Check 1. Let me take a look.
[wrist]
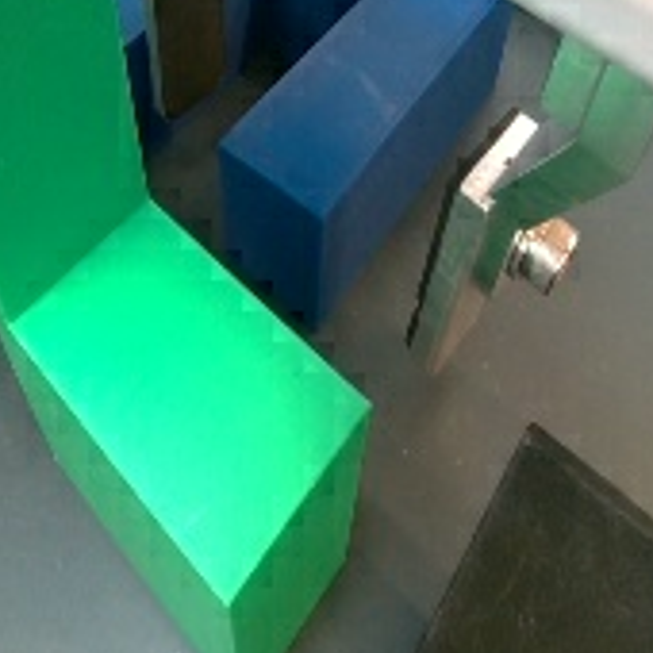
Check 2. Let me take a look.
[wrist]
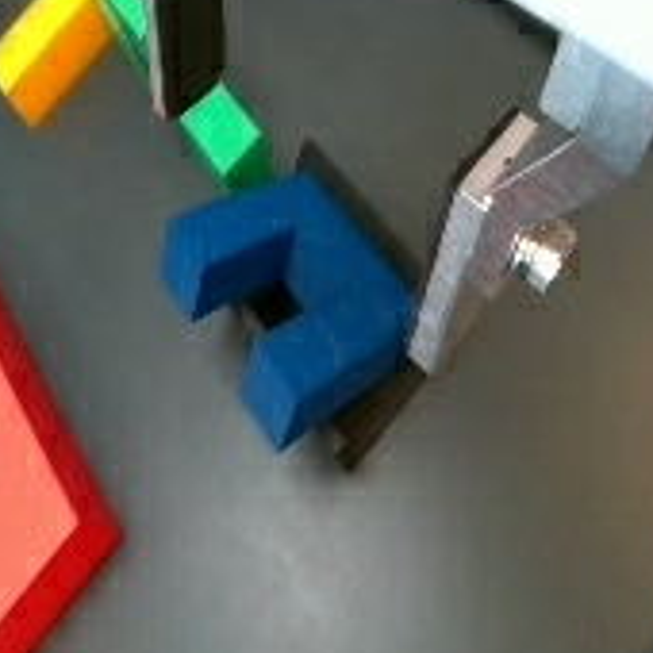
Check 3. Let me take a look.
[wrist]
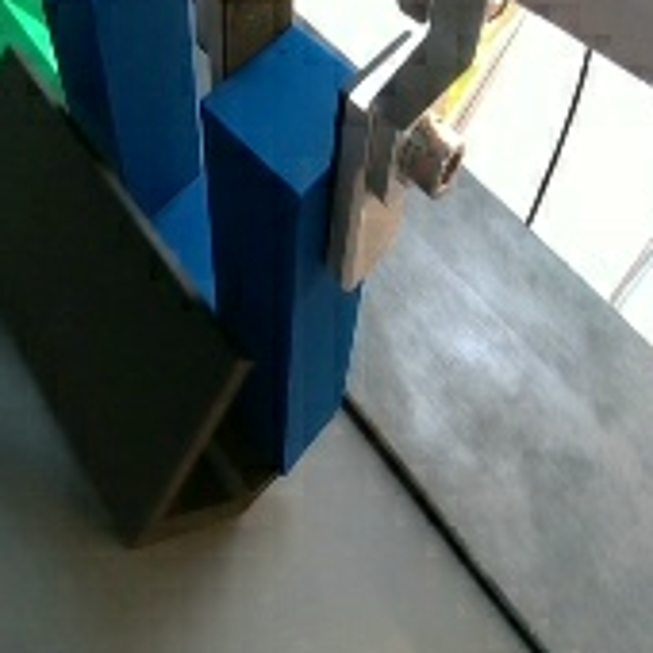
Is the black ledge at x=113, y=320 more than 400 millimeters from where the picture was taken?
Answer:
no
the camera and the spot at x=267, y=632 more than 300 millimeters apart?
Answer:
no
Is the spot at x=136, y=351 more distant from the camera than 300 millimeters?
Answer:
no
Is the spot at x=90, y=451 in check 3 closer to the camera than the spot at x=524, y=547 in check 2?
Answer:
yes
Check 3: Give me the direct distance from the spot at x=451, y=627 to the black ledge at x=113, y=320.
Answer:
190 millimeters
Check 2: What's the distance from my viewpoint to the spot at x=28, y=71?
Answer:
420 millimeters
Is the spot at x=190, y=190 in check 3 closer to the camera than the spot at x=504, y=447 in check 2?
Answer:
yes
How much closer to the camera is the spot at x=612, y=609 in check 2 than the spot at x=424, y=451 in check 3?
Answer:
62 millimeters
